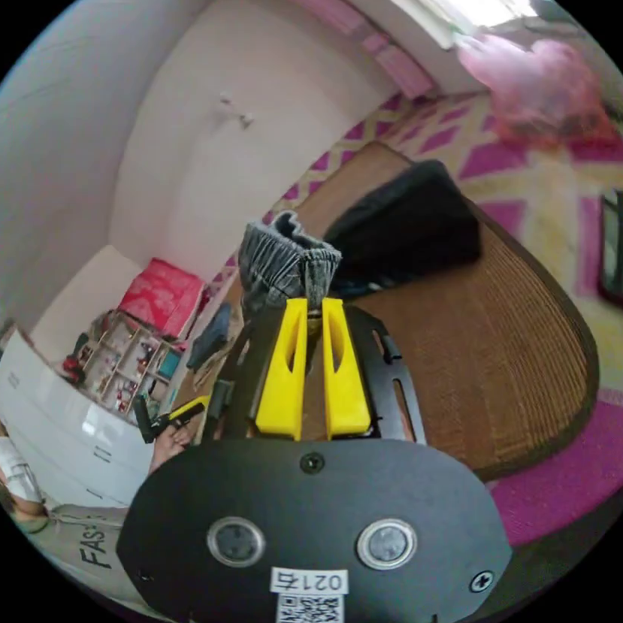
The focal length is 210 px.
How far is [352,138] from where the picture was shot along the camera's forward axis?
61.40 inches

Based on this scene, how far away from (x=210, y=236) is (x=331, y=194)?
6.579 feet

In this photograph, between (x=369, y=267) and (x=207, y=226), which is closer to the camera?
(x=369, y=267)

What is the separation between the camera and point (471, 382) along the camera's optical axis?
21.4cm

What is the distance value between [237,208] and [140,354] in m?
2.666

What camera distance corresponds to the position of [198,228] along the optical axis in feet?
8.315

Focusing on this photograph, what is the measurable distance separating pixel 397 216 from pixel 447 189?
0.367ft

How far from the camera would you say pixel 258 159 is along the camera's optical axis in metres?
1.828

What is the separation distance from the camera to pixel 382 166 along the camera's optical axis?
0.926 metres

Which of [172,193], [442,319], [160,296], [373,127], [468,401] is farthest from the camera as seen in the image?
[160,296]

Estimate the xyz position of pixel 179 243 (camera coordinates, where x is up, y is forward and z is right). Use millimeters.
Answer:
(980, 2751, -1985)

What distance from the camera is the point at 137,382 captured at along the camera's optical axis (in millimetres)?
2523

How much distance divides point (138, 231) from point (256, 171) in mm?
2253

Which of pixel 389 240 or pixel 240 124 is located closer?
pixel 389 240

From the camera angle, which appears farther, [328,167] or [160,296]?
[160,296]

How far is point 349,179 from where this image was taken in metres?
1.237

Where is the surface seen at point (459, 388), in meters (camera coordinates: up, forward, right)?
(-0.100, 0.223, 0.187)

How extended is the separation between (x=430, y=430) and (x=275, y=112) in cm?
238.8

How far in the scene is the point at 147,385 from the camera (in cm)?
265.7

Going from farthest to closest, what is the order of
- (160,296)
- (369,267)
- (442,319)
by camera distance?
(160,296)
(369,267)
(442,319)

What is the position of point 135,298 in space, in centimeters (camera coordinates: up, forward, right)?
(15.8, 264.6, -270.4)

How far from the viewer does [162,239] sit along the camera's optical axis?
2.701 meters

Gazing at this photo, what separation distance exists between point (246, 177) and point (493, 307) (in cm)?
246.7
